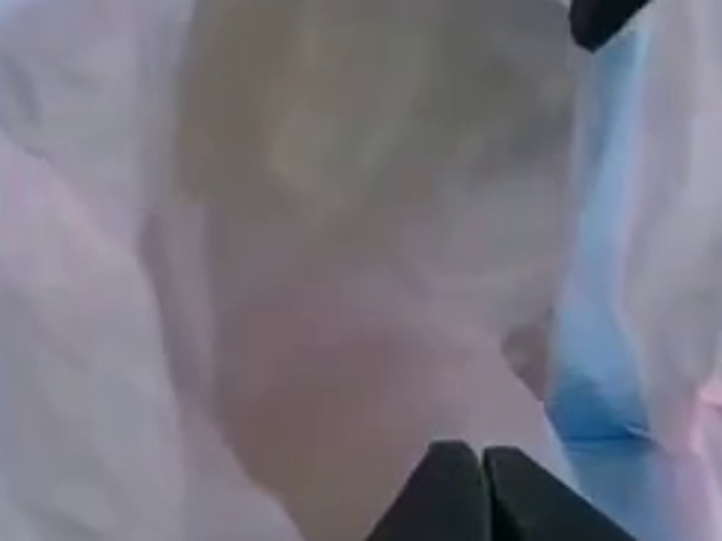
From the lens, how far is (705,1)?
196 millimetres

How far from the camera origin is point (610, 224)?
0.20 meters

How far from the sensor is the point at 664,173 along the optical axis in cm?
19.8

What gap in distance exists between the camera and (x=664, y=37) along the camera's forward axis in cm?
19.4

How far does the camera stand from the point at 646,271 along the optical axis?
19.9 cm

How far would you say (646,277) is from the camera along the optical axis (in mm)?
199

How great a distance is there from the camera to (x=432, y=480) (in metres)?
0.09
